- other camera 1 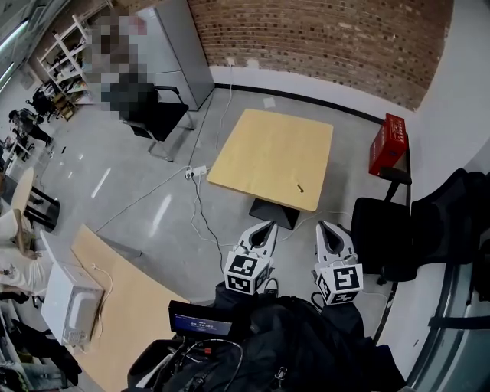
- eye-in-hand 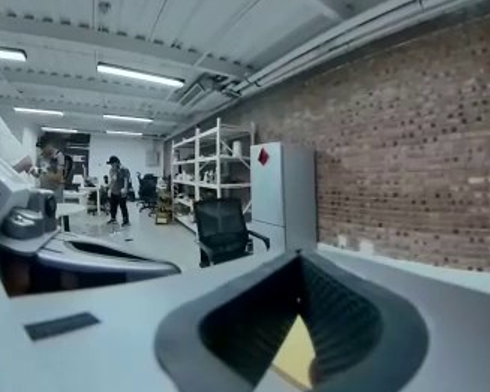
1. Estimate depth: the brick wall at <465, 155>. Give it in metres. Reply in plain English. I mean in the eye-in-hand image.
That's 1.15 m.
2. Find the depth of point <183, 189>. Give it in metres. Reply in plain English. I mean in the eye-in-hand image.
Roughly 5.41 m from the viewpoint.
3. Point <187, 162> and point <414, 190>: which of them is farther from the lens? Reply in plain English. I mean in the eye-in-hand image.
That's point <187, 162>.
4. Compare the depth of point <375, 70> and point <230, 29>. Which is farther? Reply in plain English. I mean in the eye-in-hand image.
Point <230, 29>.
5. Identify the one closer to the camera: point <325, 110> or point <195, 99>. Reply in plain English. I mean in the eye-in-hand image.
Point <325, 110> is closer.
